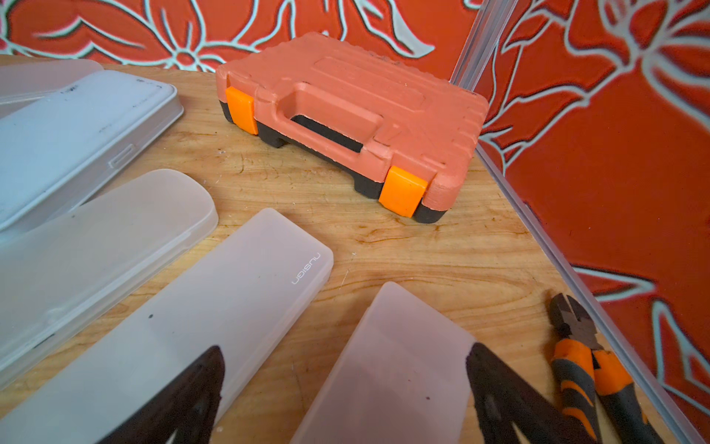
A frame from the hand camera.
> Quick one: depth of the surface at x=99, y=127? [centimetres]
22.2 cm.
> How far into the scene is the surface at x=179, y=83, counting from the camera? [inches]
13.4 in.
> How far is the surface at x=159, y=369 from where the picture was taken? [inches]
5.0 in.
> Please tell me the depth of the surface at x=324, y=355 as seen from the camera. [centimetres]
15.9 cm.
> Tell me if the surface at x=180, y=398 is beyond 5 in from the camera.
No.
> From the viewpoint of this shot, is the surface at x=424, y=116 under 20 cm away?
No.
